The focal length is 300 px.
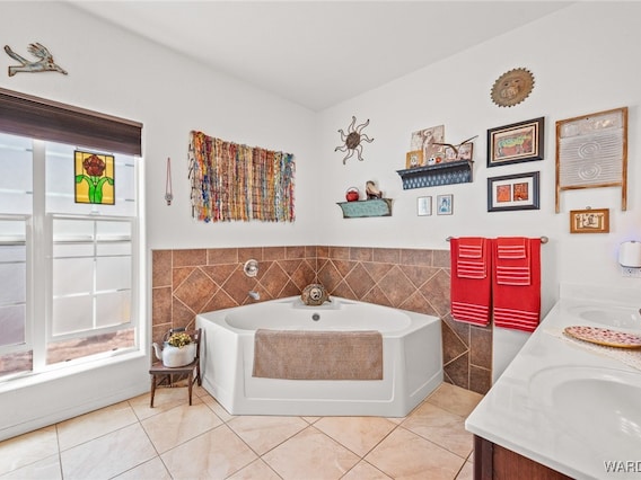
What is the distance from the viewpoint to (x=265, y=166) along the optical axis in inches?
120

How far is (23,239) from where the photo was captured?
1.84 m

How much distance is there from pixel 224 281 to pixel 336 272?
1.26 meters

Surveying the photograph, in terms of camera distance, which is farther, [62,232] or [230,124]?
[230,124]

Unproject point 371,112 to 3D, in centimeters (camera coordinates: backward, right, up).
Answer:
(-306, 51, 129)

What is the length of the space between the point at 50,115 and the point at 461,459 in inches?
126

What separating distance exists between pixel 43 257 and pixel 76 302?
371mm

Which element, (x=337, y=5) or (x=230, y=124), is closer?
(x=337, y=5)

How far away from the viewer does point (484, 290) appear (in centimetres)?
230

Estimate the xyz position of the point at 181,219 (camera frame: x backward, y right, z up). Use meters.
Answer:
(-2.46, -1.17, 0.17)

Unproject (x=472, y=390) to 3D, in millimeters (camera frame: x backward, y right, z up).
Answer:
(-2428, 1184, -1185)

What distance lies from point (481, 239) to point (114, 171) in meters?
2.81

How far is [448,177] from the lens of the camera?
8.27 ft

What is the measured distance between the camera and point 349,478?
4.99 feet

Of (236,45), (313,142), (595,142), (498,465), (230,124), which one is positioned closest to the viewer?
(498,465)

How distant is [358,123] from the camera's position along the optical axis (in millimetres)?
3175

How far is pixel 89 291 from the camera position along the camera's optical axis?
210 cm

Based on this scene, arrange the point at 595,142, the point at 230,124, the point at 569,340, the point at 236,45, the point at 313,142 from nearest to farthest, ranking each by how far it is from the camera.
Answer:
the point at 569,340, the point at 595,142, the point at 236,45, the point at 230,124, the point at 313,142

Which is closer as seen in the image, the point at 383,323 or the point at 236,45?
the point at 236,45

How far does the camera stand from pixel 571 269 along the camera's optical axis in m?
2.02

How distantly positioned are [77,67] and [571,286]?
11.6 feet

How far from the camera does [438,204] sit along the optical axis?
8.53ft

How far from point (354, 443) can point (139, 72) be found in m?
2.96
